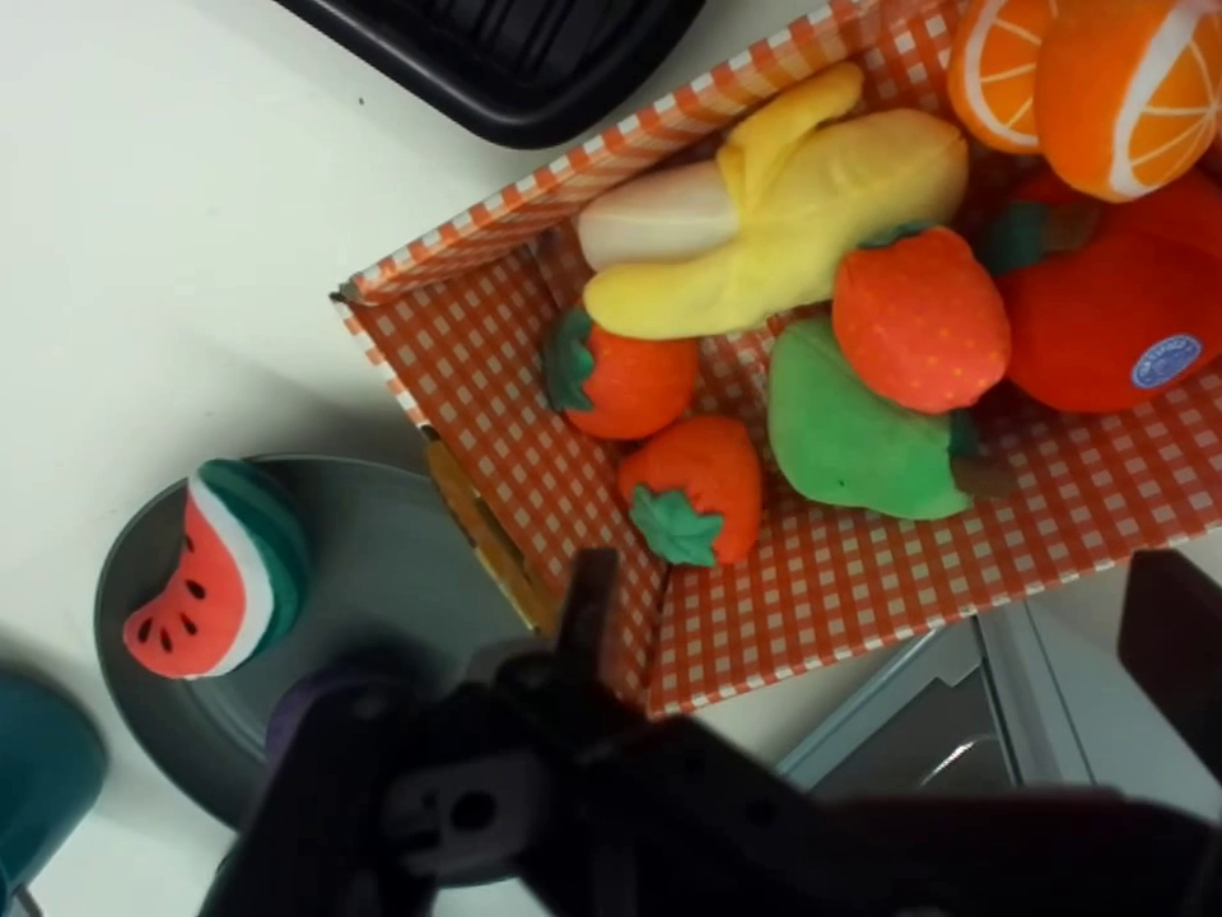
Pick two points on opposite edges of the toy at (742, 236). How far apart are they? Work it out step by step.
Physical size: about 12.0 cm
Endpoints: (604, 326), (928, 115)
Size in the image = sqrt((928 - 604)^2 + (326 - 115)^2) = 387 px
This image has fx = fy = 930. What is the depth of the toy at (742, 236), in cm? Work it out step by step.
Distance from the camera = focal length * physical size / size in the image = 930 * 12.0 / 387 = 28.8 cm
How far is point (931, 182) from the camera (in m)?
0.286
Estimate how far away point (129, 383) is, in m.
0.406
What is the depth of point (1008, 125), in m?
0.278
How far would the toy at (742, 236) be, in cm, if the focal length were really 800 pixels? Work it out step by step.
Distance from the camera = focal length * physical size / size in the image = 800 * 12.0 / 387 = 24.8 cm
